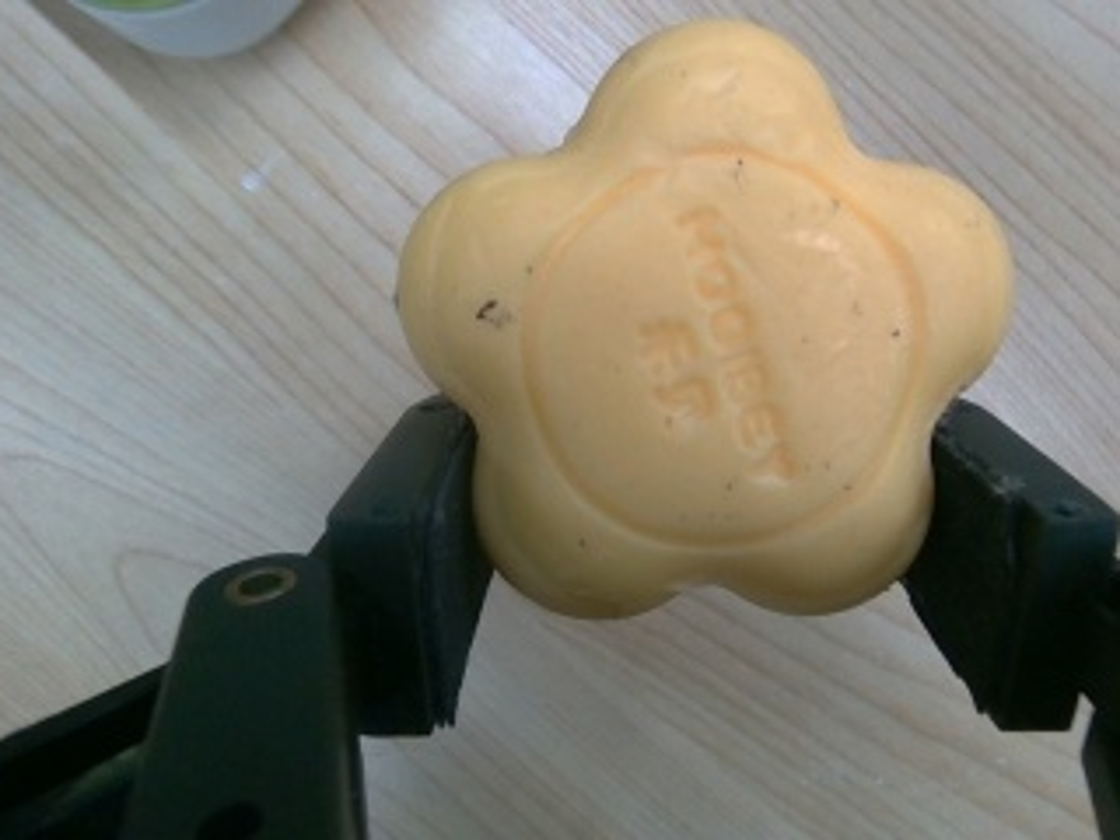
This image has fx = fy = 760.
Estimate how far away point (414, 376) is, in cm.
14.9
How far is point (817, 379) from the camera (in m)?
0.067
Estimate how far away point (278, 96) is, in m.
0.145
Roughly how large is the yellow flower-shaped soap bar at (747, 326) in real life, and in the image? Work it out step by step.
Actual size ≈ 5.7 cm
Edge pixels: (480, 527), (945, 178)
Size in pixels = √((945 − 480)² + (527 − 178)²) = 581 px
